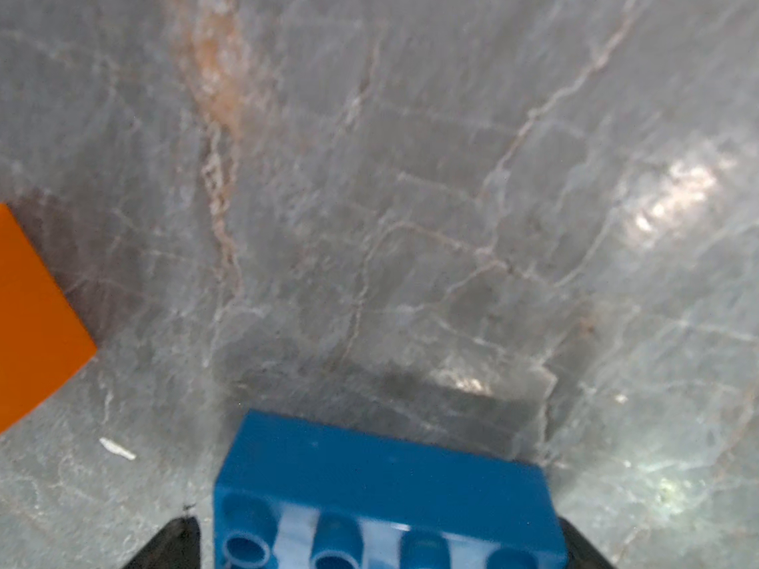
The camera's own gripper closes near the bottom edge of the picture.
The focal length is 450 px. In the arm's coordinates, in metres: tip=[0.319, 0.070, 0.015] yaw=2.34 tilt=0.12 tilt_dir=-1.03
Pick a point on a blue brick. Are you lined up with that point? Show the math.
Blue brick: at (386, 481)
Where the gripper would land: (373, 541)
Offset right in the picture ~ 0.003 m
Offset up in the picture ~ 0.021 m
Picture right, in the arm's axes = (cos(yaw), sin(yaw)) = (cos(2.34), sin(2.34)) = (-0.696, 0.718)
Picture up, in the arm's axes = (-sin(yaw), cos(yaw)) = (-0.718, -0.696)
Move = offset right * picture right + offset up * picture up = 0.003 * (-0.696, 0.718) + 0.021 * (-0.718, -0.696) = (-0.017, -0.012) m
Target = tip + move = (0.319, 0.070) + (-0.017, -0.012) = (0.302, 0.058) m
Length of the move = sqrt((-0.017)**2 + (-0.012)**2) = 0.021 m
Lined up (within 0.02 m)? 0.021 >= 0.02, so no
